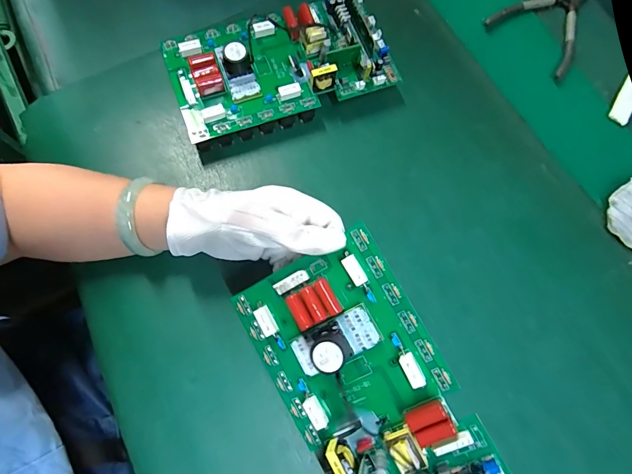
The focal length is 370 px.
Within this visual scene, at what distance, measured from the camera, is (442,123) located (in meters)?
0.427

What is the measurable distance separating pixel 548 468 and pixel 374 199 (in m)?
0.289

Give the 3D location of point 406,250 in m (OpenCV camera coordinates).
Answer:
(0.091, 0.014, 0.383)

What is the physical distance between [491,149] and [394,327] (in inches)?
10.22

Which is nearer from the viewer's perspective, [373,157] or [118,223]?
[118,223]

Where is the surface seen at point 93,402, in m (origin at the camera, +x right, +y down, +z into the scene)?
(-0.239, 0.177, 0.384)

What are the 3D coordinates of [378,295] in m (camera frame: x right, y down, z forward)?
(0.046, 0.044, 0.278)

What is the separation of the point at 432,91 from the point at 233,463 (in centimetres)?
43.2

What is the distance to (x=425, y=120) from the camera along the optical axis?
0.427 meters

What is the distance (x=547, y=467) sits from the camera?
333 mm

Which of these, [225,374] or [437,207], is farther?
[437,207]

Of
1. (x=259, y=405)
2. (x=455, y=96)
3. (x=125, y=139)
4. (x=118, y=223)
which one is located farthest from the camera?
(x=455, y=96)

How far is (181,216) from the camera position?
28.1 cm

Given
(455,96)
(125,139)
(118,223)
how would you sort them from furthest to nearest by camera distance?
(455,96), (125,139), (118,223)

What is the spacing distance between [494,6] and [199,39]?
35.6cm

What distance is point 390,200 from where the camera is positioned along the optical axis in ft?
1.316

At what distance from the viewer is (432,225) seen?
0.393m

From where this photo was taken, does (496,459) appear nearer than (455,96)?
Yes

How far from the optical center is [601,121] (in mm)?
438

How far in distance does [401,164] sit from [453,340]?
190 millimetres

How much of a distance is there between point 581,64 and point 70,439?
0.691m

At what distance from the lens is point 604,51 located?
472mm

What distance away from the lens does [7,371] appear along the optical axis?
0.973 feet
